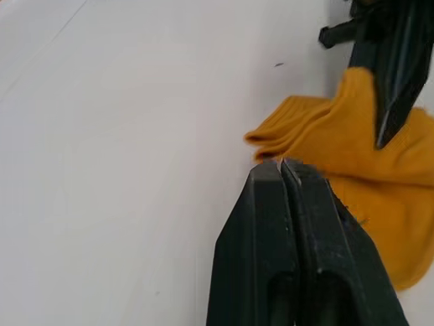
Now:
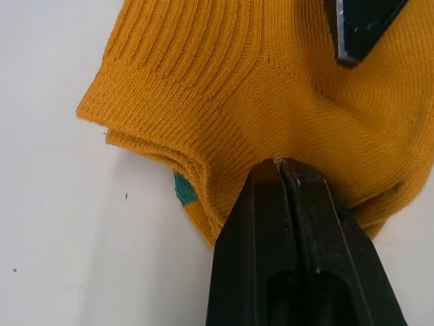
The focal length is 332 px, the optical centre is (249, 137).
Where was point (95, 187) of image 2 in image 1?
hidden
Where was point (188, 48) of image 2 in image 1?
hidden
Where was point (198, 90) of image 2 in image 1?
hidden
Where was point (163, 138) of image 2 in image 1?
hidden
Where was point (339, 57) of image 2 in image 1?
moved
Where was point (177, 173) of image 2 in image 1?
hidden
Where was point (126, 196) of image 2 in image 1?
hidden
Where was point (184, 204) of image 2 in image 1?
hidden
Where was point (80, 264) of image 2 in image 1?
hidden
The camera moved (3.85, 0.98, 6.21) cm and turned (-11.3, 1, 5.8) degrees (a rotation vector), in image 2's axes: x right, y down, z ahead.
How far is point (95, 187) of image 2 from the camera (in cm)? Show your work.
In image 1: hidden, so can't triangulate
Depth by eye ≈ 11.4 cm
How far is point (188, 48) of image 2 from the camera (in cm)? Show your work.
In image 1: hidden, so can't triangulate
Depth by eye ≈ 9.5 cm
